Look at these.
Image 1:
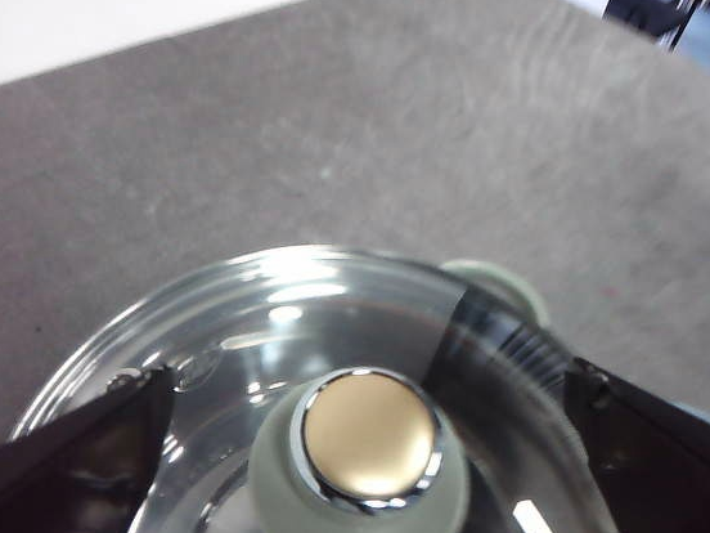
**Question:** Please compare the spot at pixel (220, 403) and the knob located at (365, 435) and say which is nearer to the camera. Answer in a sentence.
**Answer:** Of the spot at pixel (220, 403) and the knob located at (365, 435), nearest the camera position is the knob located at (365, 435).

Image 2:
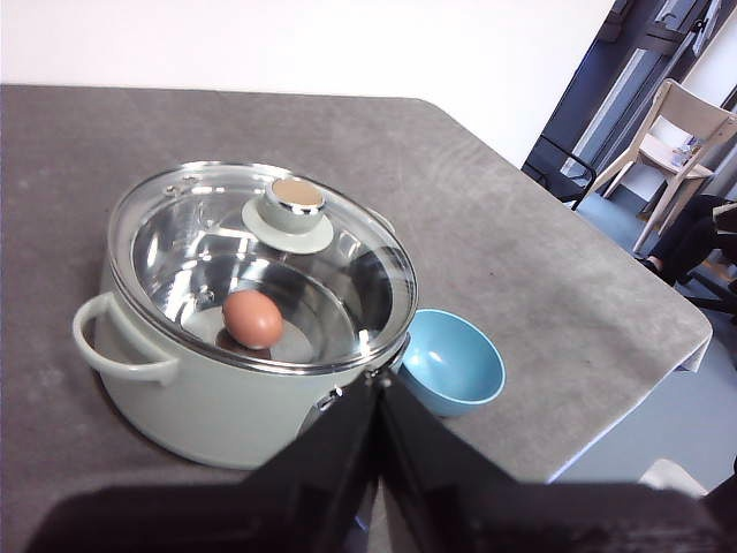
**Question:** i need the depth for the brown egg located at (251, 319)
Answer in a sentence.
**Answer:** From where the picture was taken, the brown egg located at (251, 319) is about 433 mm away.

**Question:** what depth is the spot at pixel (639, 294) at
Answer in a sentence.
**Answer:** Relative to the camera, the spot at pixel (639, 294) sits at a depth of 865 mm.

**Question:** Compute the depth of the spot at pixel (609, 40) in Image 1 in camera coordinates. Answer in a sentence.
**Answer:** The spot at pixel (609, 40) in Image 1 appears at a camera distance of 761 mm.

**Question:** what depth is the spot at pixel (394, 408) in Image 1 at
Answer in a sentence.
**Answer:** The camera is separated from the spot at pixel (394, 408) in Image 1 by 181 mm.

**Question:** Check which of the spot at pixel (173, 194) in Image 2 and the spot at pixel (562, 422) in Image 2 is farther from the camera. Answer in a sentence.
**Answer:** Looking at the spot at pixel (173, 194) in Image 2 and the spot at pixel (562, 422) in Image 2, the one further back is the spot at pixel (562, 422) in Image 2.

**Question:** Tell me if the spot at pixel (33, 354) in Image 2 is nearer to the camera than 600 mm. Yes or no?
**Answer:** yes

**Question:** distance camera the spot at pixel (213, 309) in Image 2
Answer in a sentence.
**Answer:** Along the camera's viewing axis, the spot at pixel (213, 309) in Image 2 is 486 mm out.

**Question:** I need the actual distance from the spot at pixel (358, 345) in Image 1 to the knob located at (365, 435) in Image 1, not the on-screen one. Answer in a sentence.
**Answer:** Taking depth into account, the spot at pixel (358, 345) in Image 1 and the knob located at (365, 435) in Image 1 are 111 mm apart.

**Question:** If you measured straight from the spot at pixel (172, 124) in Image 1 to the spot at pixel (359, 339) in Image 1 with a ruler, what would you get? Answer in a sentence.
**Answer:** The Euclidean distance from the spot at pixel (172, 124) in Image 1 to the spot at pixel (359, 339) in Image 1 measures 373 mm.

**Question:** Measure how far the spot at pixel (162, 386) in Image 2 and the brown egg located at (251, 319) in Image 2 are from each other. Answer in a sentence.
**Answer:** The actual distance between the spot at pixel (162, 386) in Image 2 and the brown egg located at (251, 319) in Image 2 is close to 103 mm.

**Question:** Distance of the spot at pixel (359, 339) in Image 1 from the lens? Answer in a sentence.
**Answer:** The depth of the spot at pixel (359, 339) in Image 1 is 285 mm.

